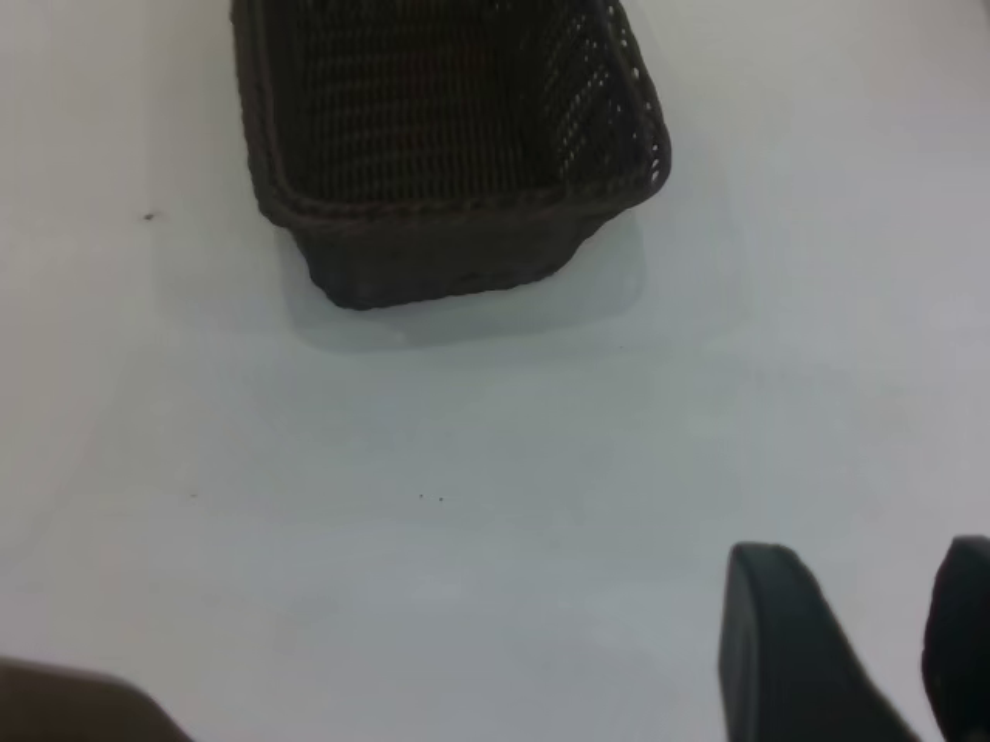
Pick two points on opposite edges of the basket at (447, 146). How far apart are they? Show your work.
Actual span ≈ 19.1 cm
Opposite edges: (248, 155), (670, 155)
Span in pixels = 670 - 248 = 422 px
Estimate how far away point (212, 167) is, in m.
0.548
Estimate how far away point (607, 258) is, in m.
0.537
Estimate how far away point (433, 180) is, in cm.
54.3
